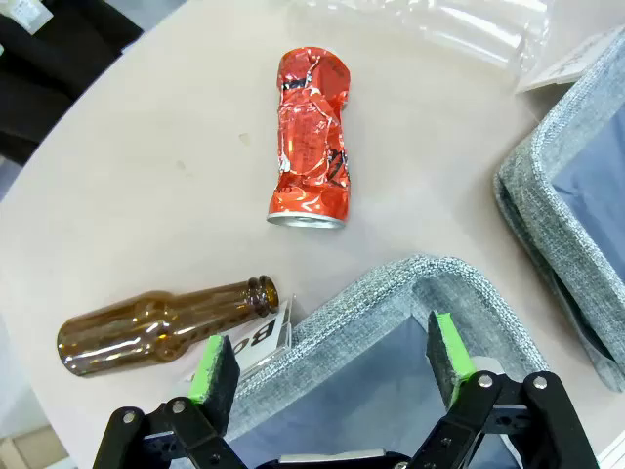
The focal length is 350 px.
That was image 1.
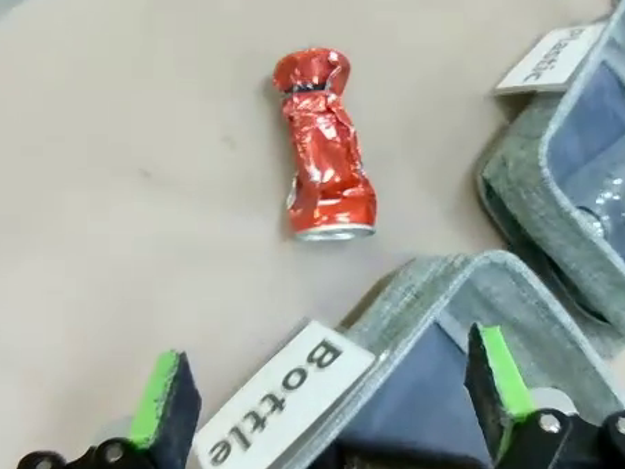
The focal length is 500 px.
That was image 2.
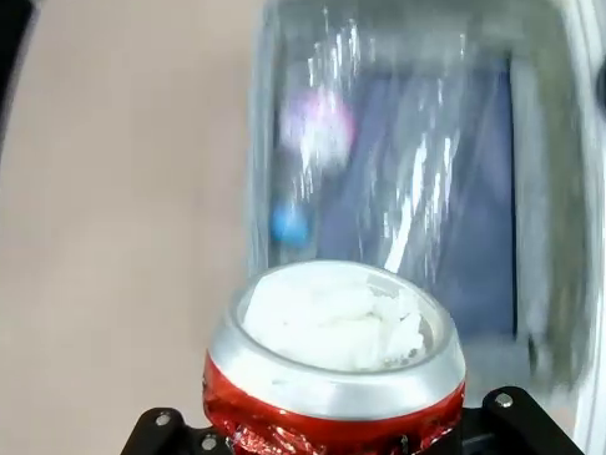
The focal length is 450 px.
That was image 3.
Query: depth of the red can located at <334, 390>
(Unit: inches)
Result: 3.7
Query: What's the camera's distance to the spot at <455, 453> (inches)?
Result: 3.7
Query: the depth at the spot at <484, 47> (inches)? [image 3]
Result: 13.6
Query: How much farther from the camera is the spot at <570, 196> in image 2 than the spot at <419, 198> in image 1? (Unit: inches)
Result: 6.4
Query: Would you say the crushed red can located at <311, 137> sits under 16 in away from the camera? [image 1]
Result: Yes.
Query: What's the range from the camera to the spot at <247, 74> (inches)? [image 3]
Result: 15.5
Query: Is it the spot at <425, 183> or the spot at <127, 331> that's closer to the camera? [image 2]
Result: spot at <127, 331>
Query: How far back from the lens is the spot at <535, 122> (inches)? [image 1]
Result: 9.2
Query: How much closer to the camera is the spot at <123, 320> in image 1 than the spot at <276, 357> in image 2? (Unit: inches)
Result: 3.5
